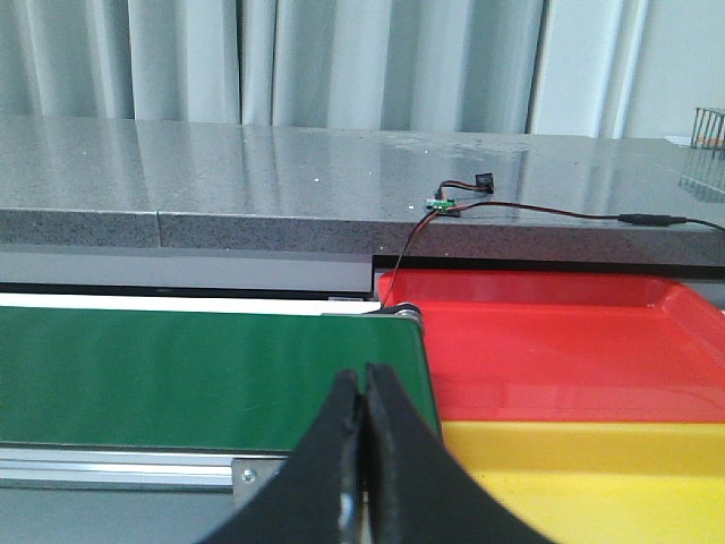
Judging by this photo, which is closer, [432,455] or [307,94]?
[432,455]

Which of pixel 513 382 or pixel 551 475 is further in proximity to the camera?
pixel 513 382

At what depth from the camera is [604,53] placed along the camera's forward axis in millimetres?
1128

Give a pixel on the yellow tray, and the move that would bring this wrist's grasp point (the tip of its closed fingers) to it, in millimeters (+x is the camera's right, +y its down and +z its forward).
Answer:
[590,476], offset (148, 111, 252)

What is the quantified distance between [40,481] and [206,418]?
0.088m

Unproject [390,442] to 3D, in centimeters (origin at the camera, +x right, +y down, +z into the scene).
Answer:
(0.5, 2.7, 8.3)

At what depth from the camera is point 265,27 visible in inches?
45.83

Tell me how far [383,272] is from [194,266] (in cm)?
20.3

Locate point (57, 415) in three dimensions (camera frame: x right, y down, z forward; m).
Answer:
(-0.167, 0.086, 0.311)

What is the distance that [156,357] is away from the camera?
0.366 m

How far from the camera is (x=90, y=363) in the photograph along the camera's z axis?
357 mm

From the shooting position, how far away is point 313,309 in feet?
1.852

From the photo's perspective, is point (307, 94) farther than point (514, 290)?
Yes

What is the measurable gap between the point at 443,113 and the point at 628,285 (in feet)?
2.331

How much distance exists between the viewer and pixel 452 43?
116.3 centimetres

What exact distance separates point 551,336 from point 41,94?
45.97 inches

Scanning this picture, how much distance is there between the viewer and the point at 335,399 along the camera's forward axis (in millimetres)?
97

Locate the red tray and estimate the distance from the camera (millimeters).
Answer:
[544, 351], 516 millimeters

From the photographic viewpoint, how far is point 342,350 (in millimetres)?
380
